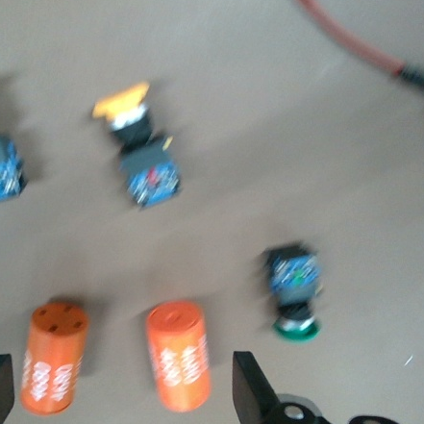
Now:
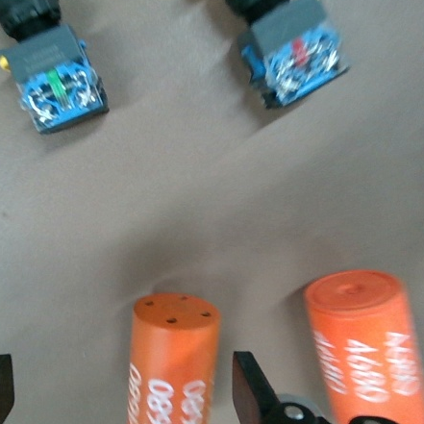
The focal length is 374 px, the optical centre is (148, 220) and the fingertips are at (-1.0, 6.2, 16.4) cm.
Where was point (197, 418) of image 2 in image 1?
[65, 384]
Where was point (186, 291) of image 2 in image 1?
[72, 301]
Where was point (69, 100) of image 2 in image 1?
out of view
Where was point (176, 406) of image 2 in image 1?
[52, 377]
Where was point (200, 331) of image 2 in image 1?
[70, 336]
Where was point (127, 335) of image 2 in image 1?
[30, 327]
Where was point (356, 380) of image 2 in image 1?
[165, 373]
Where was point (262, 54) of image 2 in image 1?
[128, 175]
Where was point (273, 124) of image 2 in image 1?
[136, 210]
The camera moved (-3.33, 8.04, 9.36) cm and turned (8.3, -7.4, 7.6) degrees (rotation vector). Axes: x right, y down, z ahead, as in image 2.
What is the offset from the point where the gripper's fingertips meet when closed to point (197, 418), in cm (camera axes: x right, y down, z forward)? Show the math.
Match in image 1: (65, 384)
Lens distortion: small
Corrected for the turn = (65, 384) rotated by (-8.3, 7.4, -7.6) degrees = (137, 457)
Shift in x = 137 - 197 = -60 px
Pixels from centre = 137 - 148 = -11 px
Depth = (focal length * move right - pixels from centre * move ahead) / shift = (374 * (-3.33) - (-11) * 9.36) / (-60) = (-1245.42 - (-102.96)) / (-60) = -1142.46 / (-60) = 19.0 cm
Right of the camera ≈ 2.6 cm
Down from the camera ≈ 10.2 cm
From the fingertips = (right, down, depth) - fingertips = (2.6, 10.2, 19.0) - (-1.0, 6.2, 16.4) = (3.6, 4.0, 2.6) cm
Is that point where the fingertips would close? no
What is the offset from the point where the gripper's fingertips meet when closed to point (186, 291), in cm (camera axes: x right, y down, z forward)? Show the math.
Match in image 1: (72, 301)
Lens distortion: small
Corrected for the turn = (72, 301) rotated by (-8.3, 7.4, -7.6) degrees = (134, 365)
Shift in y = 365 - 291 = 74 px
Pixels from centre = 365 - 220 = 145 px
Depth = (focal length * move down - pixels from centre * move ahead) / shift = (374 * 8.04 - 145 * 9.36) / 74 = (3006.96 - 1357.2) / 74 = 1649.76 / 74 = 22.3 cm
Right of the camera = (x - centre x) * depth / focal length = (186 - 148) * 22.3 / 374 = 2.3 cm
Down from the camera = (y - centre y) * depth / focal length = (291 - 220) * 22.3 / 374 = 4.2 cm
From the fingertips = (right, down, depth) - fingertips = (2.3, 4.2, 22.3) - (-1.0, 6.2, 16.4) = (3.3, -2.0, 5.9) cm
Is that point where the fingertips would close? no
